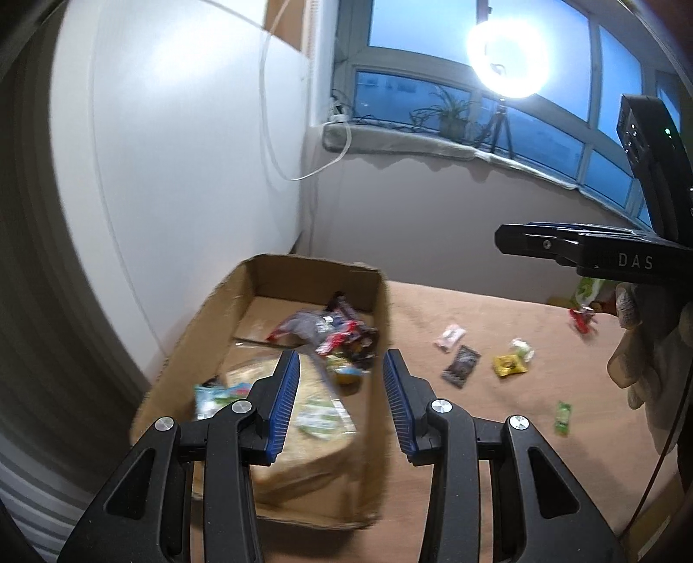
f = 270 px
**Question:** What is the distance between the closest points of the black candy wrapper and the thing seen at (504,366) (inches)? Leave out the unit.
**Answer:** 0.9

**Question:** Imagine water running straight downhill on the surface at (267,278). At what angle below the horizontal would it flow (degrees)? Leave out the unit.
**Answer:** 82

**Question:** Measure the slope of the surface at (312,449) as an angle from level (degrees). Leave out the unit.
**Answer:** 5

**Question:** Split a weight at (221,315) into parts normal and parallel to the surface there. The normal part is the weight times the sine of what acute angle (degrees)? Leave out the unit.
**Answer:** 12

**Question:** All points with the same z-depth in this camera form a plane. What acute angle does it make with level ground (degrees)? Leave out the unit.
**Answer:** 54

